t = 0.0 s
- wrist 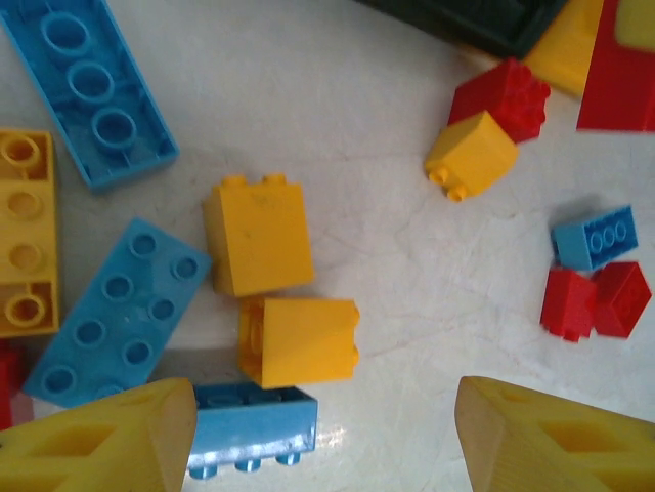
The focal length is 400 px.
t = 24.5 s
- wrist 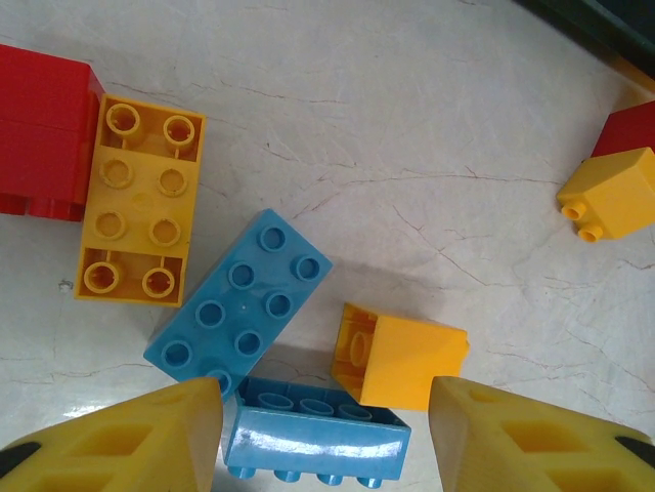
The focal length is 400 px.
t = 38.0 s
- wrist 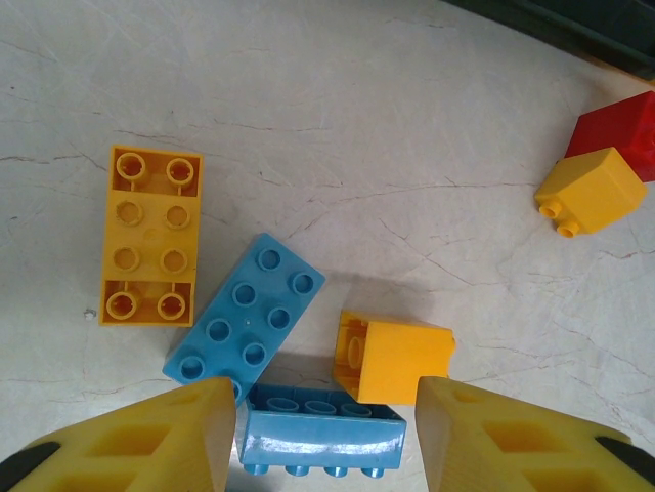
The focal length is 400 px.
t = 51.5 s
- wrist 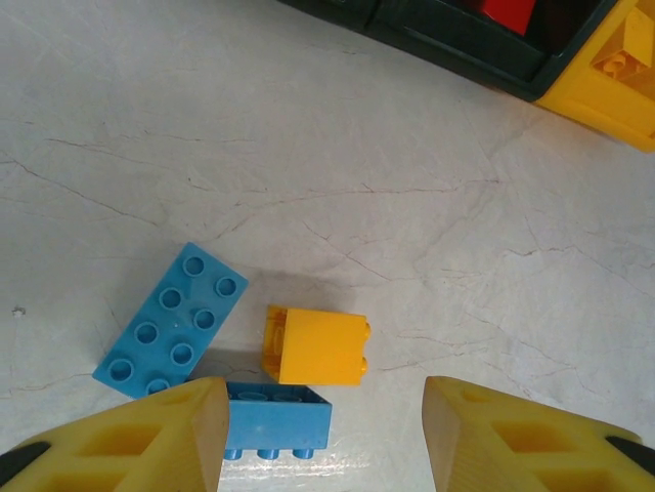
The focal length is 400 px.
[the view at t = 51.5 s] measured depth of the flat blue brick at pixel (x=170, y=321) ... 16 cm.
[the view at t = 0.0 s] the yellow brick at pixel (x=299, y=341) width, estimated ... 3 cm.
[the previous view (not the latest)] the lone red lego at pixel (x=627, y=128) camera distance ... 19 cm.
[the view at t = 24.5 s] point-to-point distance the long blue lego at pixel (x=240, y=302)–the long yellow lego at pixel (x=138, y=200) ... 5 cm.
